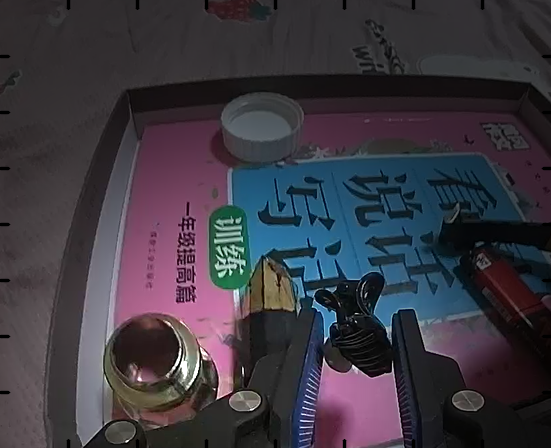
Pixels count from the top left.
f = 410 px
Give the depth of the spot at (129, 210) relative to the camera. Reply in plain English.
It's 21.9 centimeters away.
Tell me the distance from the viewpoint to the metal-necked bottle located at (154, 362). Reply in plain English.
Its depth is about 13.0 centimeters.
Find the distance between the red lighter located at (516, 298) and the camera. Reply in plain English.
Roughly 16.5 centimeters.
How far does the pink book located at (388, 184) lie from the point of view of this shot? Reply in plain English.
23.0 centimeters from the camera.
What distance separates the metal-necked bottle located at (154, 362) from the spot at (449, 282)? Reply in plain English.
That's roughly 13.8 centimeters.
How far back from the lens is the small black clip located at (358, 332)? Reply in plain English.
About 11.6 centimeters.
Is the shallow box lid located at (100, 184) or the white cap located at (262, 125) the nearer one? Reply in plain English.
The closer one is the shallow box lid.
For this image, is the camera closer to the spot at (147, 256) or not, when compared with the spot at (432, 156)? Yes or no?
yes
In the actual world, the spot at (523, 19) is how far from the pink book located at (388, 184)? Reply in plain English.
Roughly 37.4 centimeters.
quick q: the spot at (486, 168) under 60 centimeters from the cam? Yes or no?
yes
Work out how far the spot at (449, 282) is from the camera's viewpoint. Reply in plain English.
About 18.6 centimeters.
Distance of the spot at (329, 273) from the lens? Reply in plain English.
19.2 centimeters, roughly.
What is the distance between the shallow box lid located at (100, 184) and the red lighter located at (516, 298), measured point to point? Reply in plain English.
They're about 21.5 centimeters apart.
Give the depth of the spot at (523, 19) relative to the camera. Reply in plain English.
The spot at (523, 19) sits about 40.2 centimeters away.
